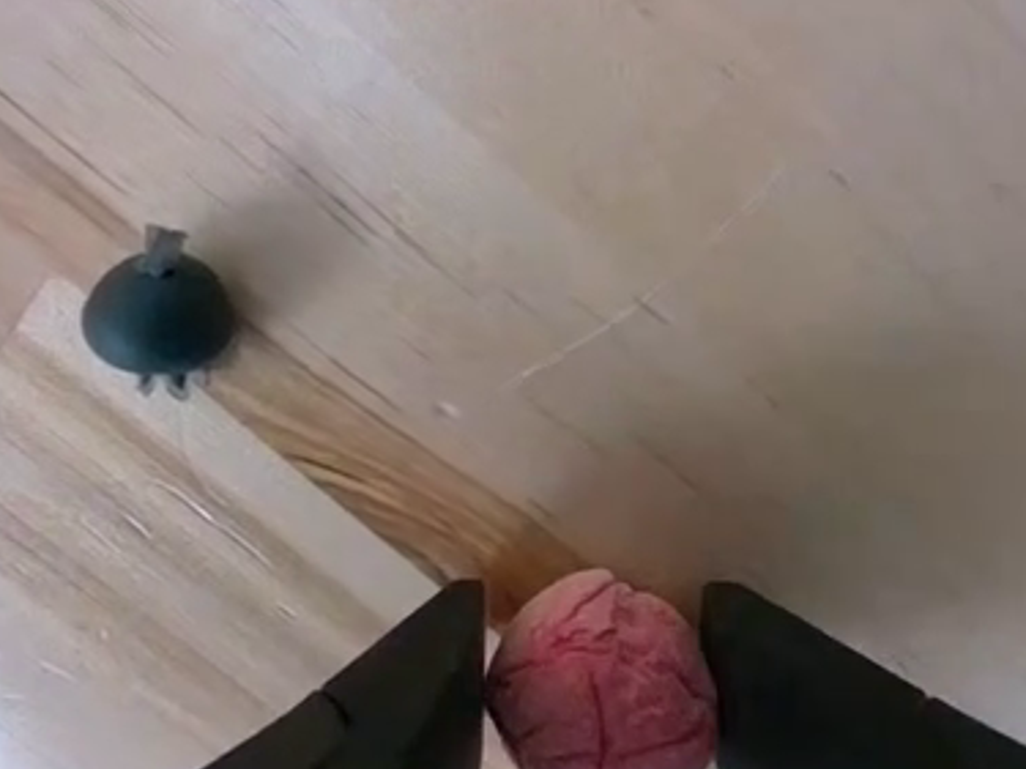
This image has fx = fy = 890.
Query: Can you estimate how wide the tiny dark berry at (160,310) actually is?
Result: 1.5 cm
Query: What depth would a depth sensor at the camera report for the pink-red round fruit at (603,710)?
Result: 9.2 cm
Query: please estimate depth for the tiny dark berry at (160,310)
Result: 9.5 cm
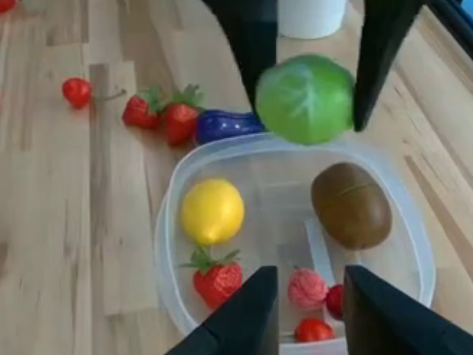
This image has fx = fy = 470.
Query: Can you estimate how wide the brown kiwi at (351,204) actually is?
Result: 4.9 cm
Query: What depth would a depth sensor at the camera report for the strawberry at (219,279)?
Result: 31.0 cm
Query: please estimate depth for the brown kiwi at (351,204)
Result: 32.2 cm
